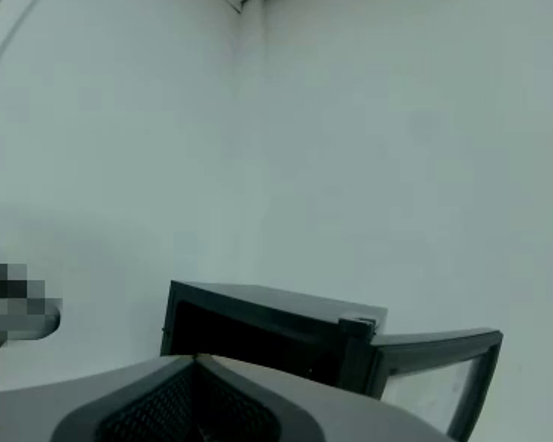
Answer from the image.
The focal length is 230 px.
Please report the distance between the lens and the cabinet at pixel x=264, y=327.
Answer: 0.310 m.
Please report the distance between the lens and the spot at x=105, y=342.
Answer: 0.486 m.
Please report the distance between the lens and the spot at x=337, y=146.
Answer: 0.780 m.
Please report the distance between the lens and the spot at x=340, y=258.
Answer: 0.689 m.
Please report the distance between the lens and the spot at x=183, y=369.
Answer: 0.078 m.
Please report the distance between the lens and the spot at x=8, y=268.
Answer: 0.286 m.
Roughly how far is the cabinet at pixel x=264, y=327 from the spot at x=366, y=116 in the actual scene?
Answer: 0.737 m.
Estimate depth: the spot at x=182, y=138.
Answer: 0.789 m.
